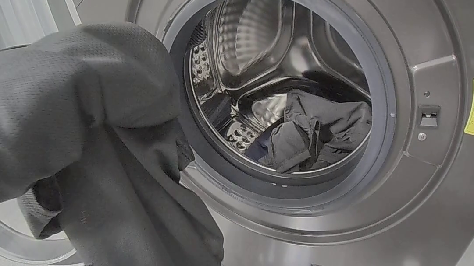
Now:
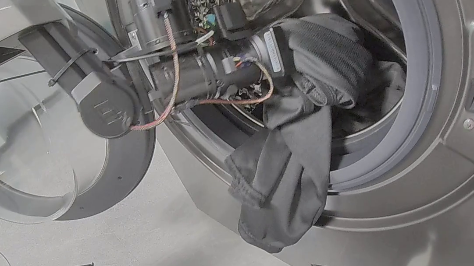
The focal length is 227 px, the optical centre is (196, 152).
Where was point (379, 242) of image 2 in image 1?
[370, 249]
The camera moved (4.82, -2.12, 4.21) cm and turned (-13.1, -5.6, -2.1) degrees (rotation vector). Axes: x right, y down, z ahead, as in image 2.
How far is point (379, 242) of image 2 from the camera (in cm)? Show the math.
Match in image 1: (370, 249)
Lens distortion: too large to triangulate
Estimated depth ≈ 21.8 cm
